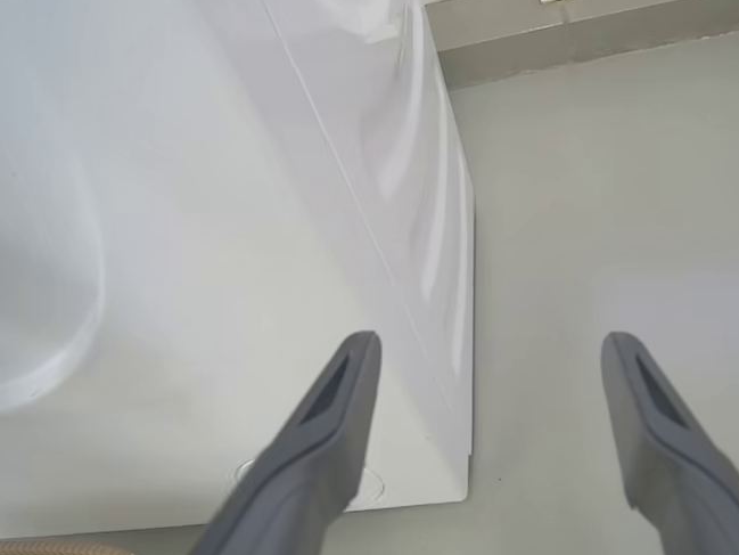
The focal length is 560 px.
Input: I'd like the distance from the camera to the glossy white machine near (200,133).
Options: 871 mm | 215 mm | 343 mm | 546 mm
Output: 215 mm
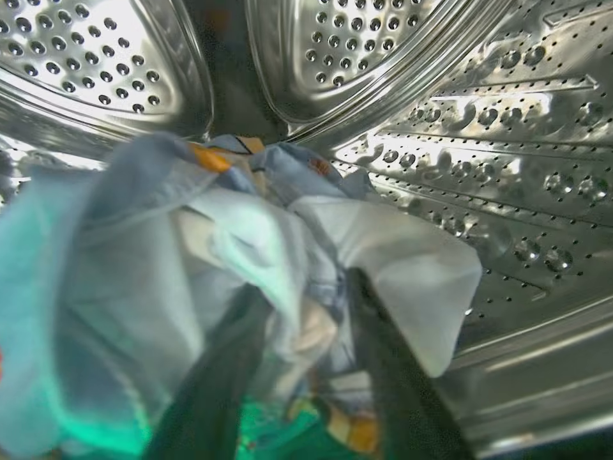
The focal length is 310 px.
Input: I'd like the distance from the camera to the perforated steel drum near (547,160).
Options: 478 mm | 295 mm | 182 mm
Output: 182 mm
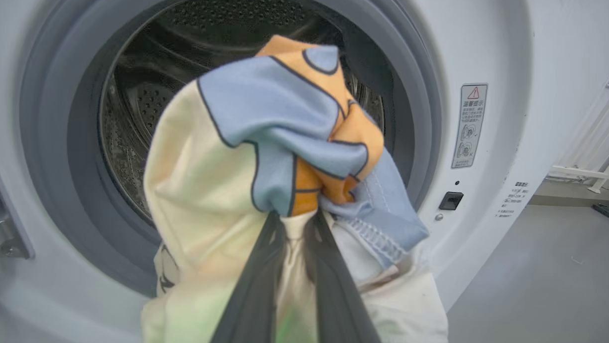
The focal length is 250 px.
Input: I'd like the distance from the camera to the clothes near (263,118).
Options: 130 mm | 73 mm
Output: 73 mm
